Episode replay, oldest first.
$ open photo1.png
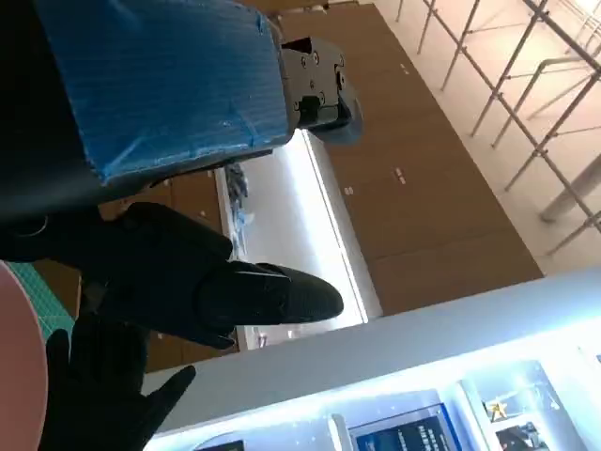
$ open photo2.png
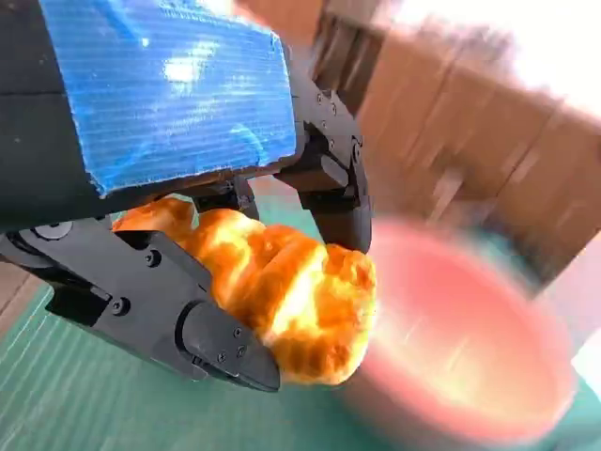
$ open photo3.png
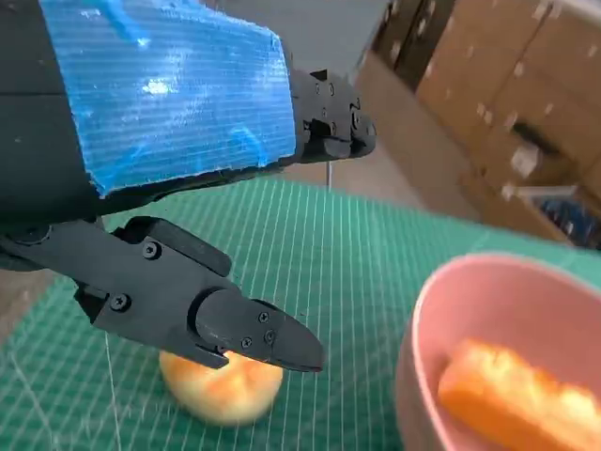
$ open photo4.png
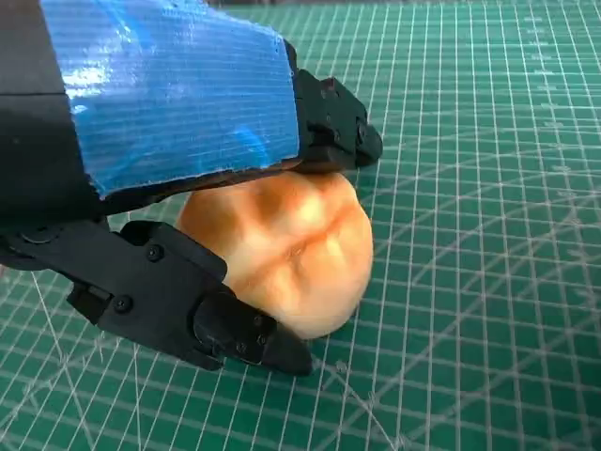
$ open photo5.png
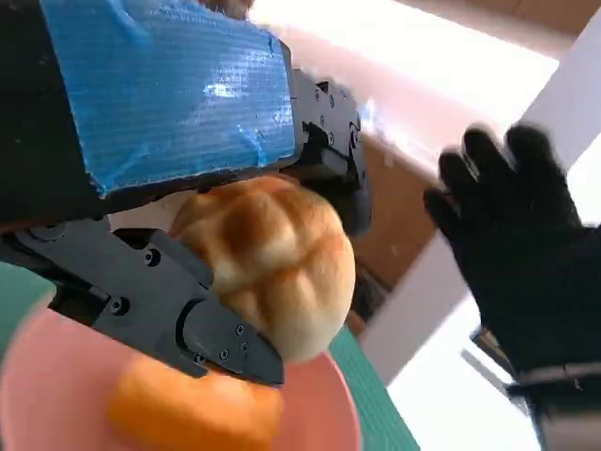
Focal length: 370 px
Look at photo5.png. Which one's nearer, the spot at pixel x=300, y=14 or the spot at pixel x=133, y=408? the spot at pixel x=133, y=408
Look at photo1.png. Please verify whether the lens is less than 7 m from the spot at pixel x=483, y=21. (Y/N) Y
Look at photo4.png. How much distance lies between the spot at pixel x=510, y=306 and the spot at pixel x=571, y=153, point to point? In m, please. 0.09 m
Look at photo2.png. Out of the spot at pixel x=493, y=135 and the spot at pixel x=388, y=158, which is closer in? the spot at pixel x=493, y=135
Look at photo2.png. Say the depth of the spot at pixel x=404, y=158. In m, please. 2.22 m
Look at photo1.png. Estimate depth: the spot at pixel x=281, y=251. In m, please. 2.07 m
